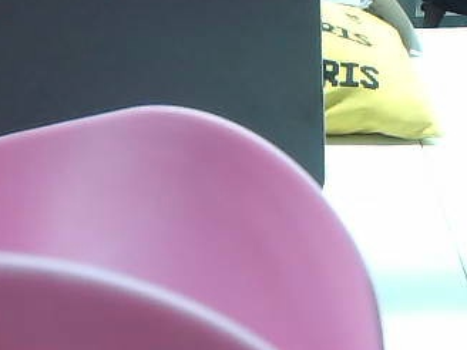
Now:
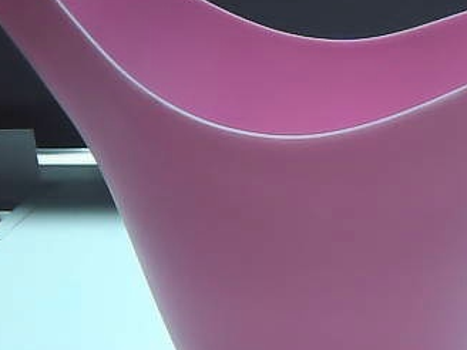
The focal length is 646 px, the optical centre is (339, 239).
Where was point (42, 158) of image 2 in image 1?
out of view
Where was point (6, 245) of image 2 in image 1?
out of view
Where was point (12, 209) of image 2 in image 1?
out of view
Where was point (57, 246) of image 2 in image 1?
out of view
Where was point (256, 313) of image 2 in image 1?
out of view
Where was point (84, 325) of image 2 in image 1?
out of view
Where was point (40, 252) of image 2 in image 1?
out of view
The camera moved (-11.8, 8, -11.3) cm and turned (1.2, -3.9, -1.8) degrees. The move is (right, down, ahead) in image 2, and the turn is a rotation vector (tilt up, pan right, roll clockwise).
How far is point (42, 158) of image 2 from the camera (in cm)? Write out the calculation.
In image 1: out of view, so can't triangulate
Depth by eye ≈ 64.3 cm
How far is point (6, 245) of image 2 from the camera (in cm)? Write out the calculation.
In image 1: out of view, so can't triangulate
Depth by eye ≈ 51.1 cm
